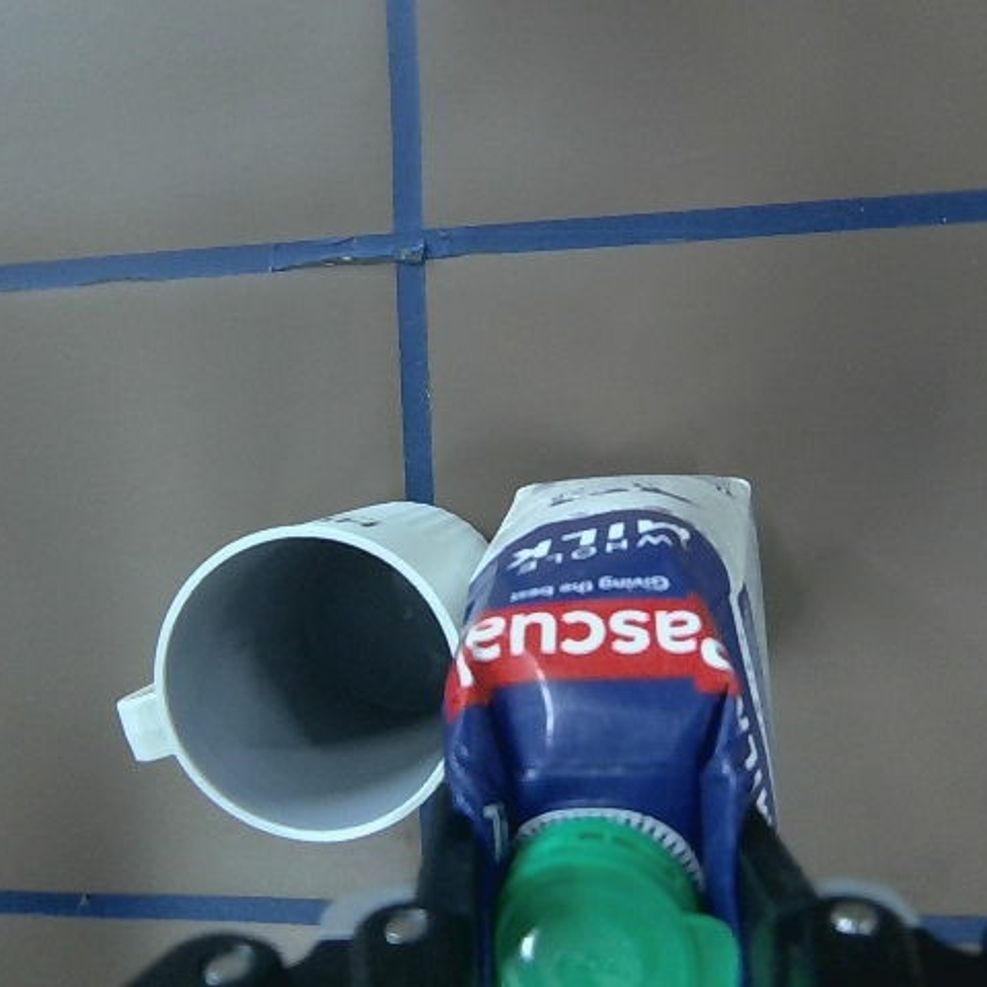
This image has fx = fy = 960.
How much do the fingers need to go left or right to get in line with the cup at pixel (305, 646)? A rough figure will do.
left: 0.09 m

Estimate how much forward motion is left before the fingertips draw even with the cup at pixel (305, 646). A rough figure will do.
0.17 m

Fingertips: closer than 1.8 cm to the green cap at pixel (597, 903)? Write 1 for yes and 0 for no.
0

